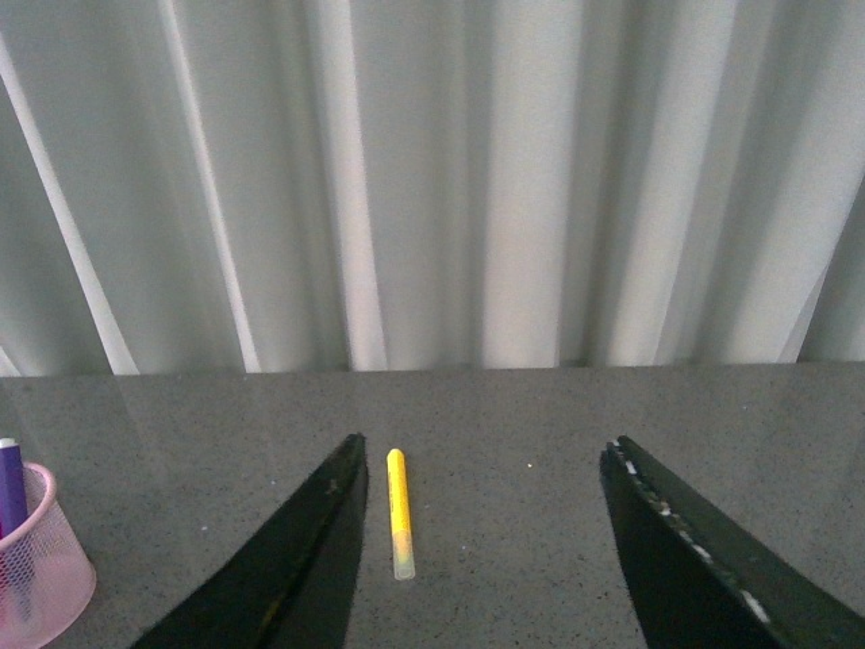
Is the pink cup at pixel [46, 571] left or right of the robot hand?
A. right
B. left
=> B
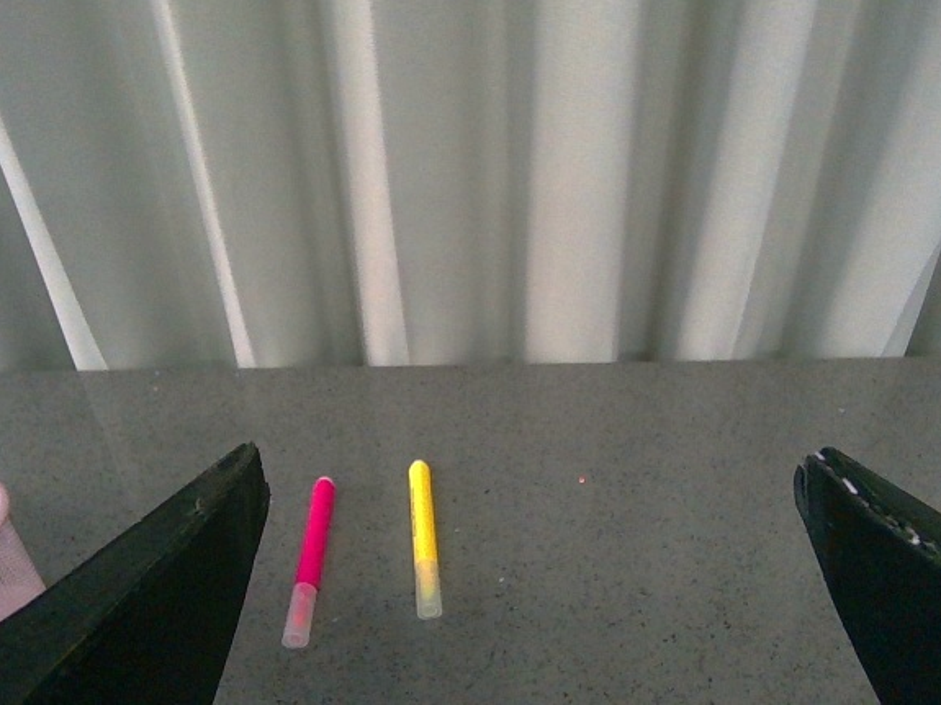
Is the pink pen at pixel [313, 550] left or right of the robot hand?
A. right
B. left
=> B
